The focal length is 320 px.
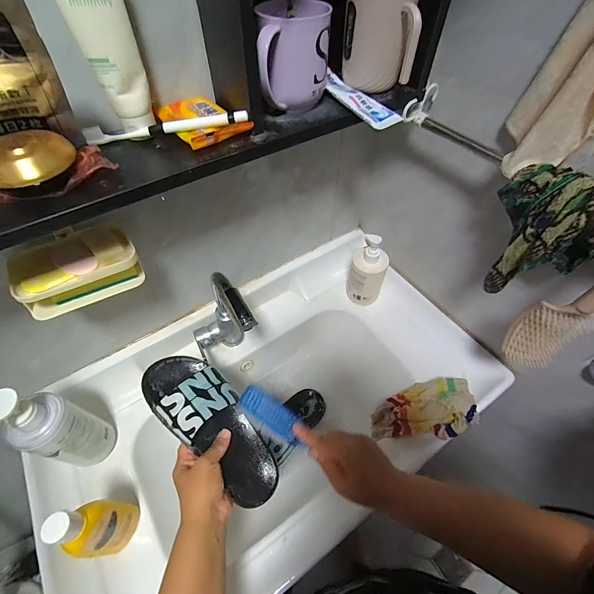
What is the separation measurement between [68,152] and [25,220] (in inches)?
2.97

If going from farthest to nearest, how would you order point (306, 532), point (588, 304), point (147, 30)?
point (306, 532) > point (588, 304) > point (147, 30)

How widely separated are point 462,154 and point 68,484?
85.2 cm

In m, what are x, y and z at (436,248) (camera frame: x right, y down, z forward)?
(0.285, -0.099, 0.654)

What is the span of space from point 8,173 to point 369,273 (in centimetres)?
56.3

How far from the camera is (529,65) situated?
0.38 m

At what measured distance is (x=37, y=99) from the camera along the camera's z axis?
0.31 m

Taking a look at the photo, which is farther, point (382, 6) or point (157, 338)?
point (157, 338)

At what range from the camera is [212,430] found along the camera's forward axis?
1.510ft

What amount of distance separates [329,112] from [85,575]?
735 millimetres

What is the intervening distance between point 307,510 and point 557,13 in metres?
0.72

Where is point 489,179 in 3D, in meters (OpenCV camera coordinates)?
(0.290, -0.176, 0.481)

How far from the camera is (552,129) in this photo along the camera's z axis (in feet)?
1.17

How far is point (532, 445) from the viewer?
67.8 cm

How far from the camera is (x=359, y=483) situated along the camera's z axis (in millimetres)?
392

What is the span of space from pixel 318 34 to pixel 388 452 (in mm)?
633

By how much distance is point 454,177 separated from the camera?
0.54m

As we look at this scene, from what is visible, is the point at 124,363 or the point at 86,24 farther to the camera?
the point at 124,363

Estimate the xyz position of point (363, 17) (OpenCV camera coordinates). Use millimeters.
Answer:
(80, -333, 380)

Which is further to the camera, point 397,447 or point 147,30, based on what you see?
point 397,447

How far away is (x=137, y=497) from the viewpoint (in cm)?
55.2

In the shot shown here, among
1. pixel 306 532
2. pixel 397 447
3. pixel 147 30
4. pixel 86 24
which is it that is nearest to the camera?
pixel 86 24

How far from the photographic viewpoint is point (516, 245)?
0.40 meters
